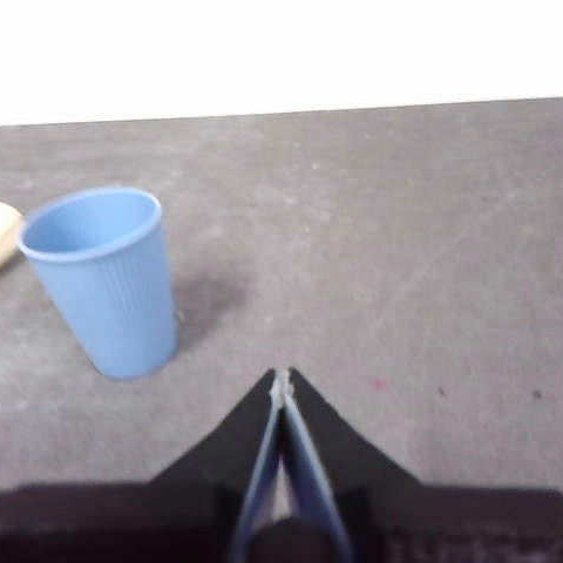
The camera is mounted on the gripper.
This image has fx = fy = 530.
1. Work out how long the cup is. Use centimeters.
11.7 centimetres.
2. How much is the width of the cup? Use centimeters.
6.8 centimetres.
